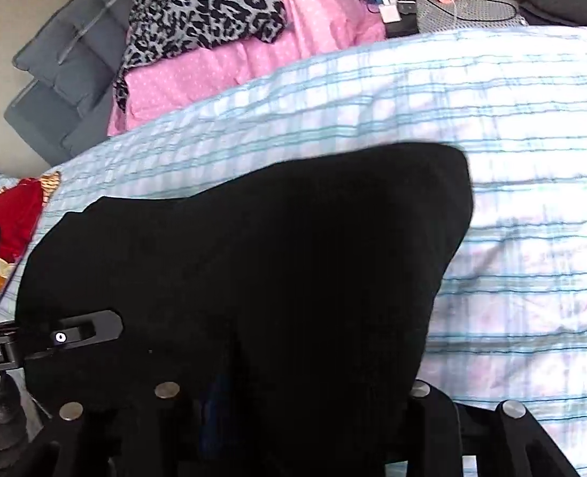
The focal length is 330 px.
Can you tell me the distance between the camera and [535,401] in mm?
108

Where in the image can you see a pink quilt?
(303, 34)

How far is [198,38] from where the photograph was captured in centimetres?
63.5

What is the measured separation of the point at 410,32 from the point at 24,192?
0.988 m

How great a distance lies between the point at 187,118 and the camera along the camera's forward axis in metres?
0.399

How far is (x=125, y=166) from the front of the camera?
42.3 centimetres

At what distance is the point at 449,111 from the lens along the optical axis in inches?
8.73

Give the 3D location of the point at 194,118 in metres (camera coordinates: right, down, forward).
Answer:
(-0.125, -0.154, 0.390)

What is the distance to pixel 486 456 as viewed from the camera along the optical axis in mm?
62

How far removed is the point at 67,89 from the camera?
3.143 ft

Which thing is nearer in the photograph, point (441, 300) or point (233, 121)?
point (441, 300)

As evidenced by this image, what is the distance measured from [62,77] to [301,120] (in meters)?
1.193

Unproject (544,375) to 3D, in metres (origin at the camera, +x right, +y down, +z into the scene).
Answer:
(0.119, 0.063, 0.112)

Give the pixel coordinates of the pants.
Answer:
(271, 269)

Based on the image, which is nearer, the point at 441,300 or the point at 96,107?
the point at 441,300

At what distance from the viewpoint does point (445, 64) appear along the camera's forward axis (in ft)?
0.792

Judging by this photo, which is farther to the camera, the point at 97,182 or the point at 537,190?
the point at 97,182

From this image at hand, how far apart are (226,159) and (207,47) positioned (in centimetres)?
51.4

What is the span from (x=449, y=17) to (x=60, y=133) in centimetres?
138.5

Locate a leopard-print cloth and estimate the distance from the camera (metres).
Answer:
(207,2), 0.587 metres
